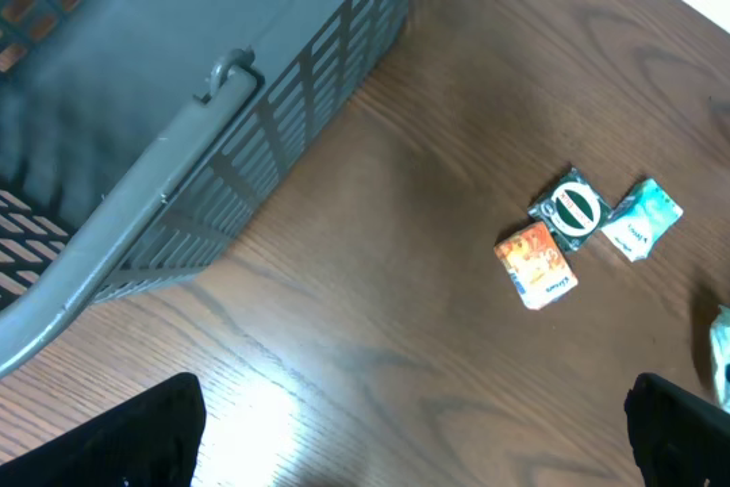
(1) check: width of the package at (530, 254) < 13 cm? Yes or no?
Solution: Yes.
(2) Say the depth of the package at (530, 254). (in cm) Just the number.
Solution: 42.8
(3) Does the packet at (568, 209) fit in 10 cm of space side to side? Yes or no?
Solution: Yes.
